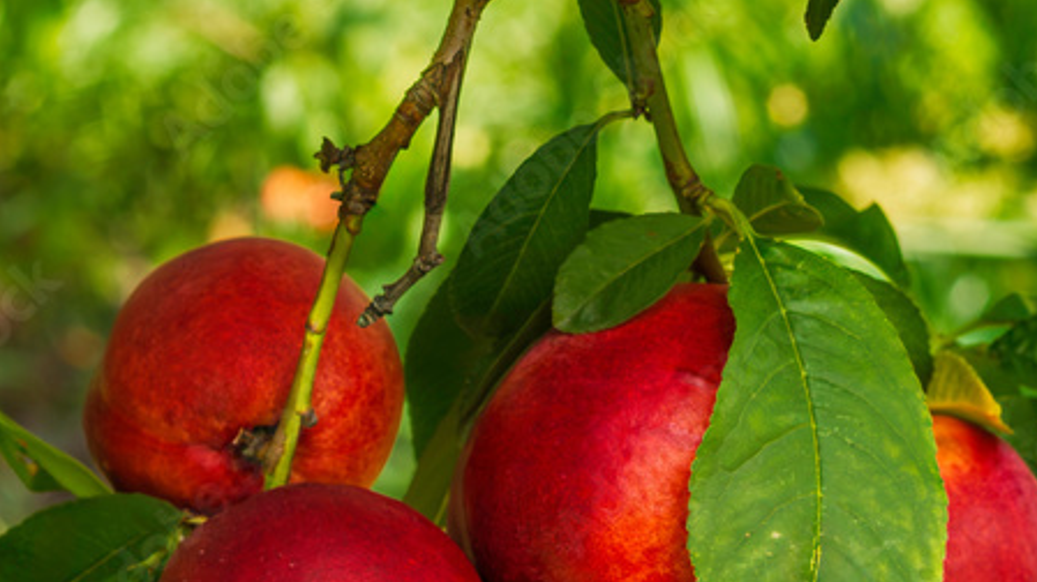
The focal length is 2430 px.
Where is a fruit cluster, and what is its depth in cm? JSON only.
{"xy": [536, 557], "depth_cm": 42.2}
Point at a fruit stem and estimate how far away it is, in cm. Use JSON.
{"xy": [310, 352], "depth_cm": 43.0}
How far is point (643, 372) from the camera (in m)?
0.42
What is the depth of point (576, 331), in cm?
41.9
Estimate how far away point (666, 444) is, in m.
0.42
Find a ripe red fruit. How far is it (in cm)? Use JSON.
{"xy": [599, 502], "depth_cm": 41.6}
